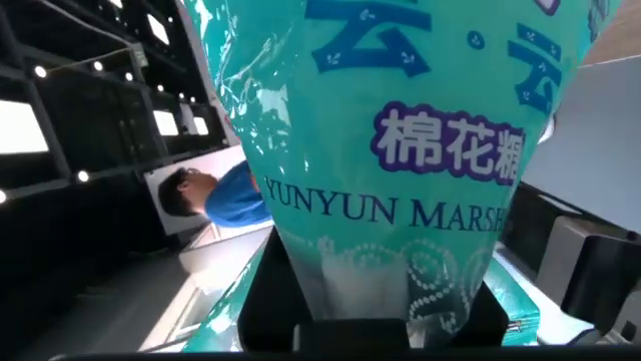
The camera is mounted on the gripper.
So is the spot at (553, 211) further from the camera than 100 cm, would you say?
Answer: No.
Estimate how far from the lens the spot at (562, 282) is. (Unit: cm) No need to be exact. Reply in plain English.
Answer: The range from the camera to the spot at (562, 282) is 49 cm.
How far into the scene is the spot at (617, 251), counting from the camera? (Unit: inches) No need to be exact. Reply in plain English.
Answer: The spot at (617, 251) sits 17 in from the camera.
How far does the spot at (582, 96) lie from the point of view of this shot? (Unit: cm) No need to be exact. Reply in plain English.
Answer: The range from the camera to the spot at (582, 96) is 109 cm.
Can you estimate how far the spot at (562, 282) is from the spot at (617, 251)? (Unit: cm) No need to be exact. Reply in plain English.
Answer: The distance separating the spot at (617, 251) and the spot at (562, 282) is roughly 9 cm.
